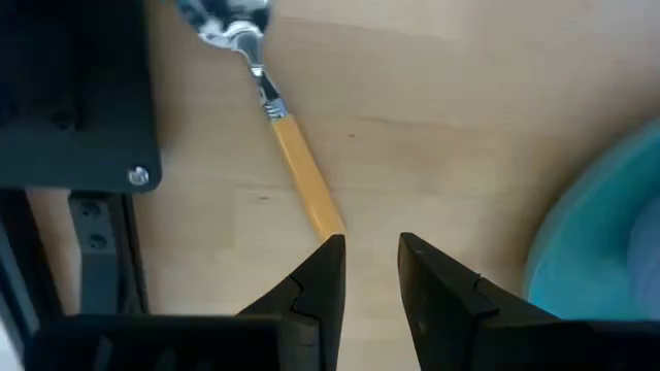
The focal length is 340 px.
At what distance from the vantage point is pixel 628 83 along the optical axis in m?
0.21

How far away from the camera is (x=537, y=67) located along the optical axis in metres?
0.19

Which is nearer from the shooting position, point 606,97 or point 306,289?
point 306,289

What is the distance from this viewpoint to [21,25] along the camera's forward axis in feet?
0.36

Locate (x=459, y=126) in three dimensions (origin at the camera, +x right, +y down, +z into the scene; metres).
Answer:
(0.077, -0.038, 0.203)

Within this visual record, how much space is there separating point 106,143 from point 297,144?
0.09 m

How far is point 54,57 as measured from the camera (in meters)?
0.12

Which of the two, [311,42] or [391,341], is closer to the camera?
[311,42]

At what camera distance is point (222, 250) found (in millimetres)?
220

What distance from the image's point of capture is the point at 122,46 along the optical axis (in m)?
0.14

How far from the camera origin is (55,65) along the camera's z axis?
11.7 centimetres

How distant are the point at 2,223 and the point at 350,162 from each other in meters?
0.18

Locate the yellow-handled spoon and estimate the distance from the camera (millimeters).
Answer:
[304, 179], 198 millimeters

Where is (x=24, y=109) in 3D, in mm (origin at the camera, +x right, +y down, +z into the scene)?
(-99, -26, 106)

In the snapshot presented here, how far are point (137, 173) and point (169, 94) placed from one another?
0.04 metres

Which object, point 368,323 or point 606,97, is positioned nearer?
point 606,97

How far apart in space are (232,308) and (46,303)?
0.11 meters

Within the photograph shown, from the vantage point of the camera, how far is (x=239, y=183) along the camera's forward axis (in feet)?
0.66
